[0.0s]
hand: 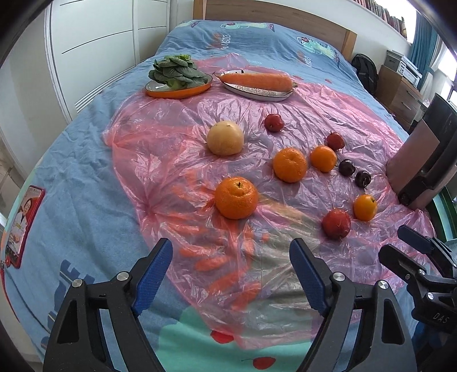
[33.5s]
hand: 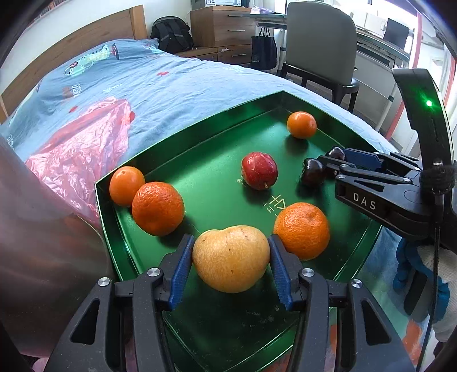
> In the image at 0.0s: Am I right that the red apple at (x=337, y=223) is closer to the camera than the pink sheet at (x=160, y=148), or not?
yes
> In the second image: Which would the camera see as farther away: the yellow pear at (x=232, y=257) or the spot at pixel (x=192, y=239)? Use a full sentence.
Of the yellow pear at (x=232, y=257) and the spot at pixel (x=192, y=239), the more distant from the viewpoint is the spot at pixel (x=192, y=239).
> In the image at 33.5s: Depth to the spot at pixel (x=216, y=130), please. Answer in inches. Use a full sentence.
The estimated depth of the spot at pixel (x=216, y=130) from the camera is 8.6 inches.
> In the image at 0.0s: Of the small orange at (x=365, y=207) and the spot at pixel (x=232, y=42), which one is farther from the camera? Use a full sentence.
As for the spot at pixel (x=232, y=42) and the small orange at (x=365, y=207), the farther away is the spot at pixel (x=232, y=42).
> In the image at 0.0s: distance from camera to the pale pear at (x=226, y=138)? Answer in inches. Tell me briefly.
The depth of the pale pear at (x=226, y=138) is 8.6 inches.
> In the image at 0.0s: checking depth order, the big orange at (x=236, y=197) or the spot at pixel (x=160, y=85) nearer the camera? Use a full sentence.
Out of the big orange at (x=236, y=197) and the spot at pixel (x=160, y=85), closest to the camera is the big orange at (x=236, y=197).
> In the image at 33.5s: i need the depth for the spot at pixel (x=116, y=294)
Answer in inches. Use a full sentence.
The photo places the spot at pixel (x=116, y=294) at a depth of 2.4 inches.
